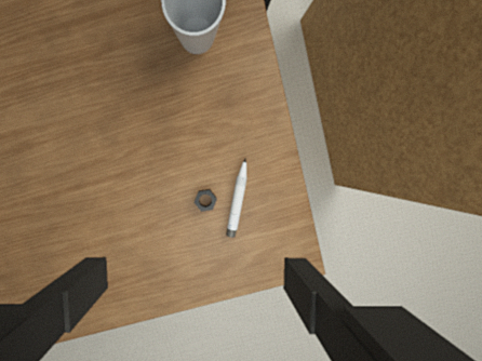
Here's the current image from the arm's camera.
**to point at the cup how must the gripper move in left right and up down
Roughly is fine.**
I'd say 0.02 metres to the left and 0.28 metres up.

**Tell me the gap between the fingertips and pixel (237,13). Roughly is fine.**
Around 0.39 metres, I'd say.

**Before approaching the marker, how far must I move horizontally and vertically to be lined up? Roughly is fine.**
0.05 metres to the right and 0.00 metres up, roughly.

**Gripper needs to go left or right to reach pixel (119,225)?**
From what I can see, left.

**Sideways adjustment for pixel (172,253)? Roughly is fine.**
0.06 metres to the left, approximately.

